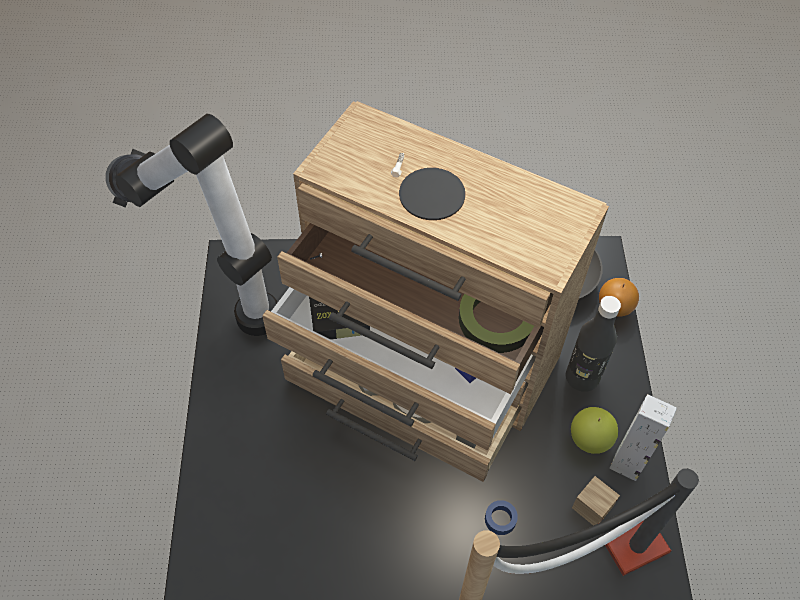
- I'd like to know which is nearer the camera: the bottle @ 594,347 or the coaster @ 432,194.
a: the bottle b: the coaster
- b: the coaster
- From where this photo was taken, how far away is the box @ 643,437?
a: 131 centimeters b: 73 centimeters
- a: 131 centimeters
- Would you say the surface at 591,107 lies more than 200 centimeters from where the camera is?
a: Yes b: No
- a: Yes
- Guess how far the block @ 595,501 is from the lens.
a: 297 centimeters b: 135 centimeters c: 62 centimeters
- b: 135 centimeters
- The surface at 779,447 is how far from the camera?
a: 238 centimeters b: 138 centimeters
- a: 238 centimeters
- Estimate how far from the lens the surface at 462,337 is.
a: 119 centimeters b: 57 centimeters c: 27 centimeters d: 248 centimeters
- a: 119 centimeters
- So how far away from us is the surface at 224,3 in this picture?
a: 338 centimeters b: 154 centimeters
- a: 338 centimeters
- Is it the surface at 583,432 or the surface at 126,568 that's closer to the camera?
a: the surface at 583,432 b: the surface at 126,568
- a: the surface at 583,432
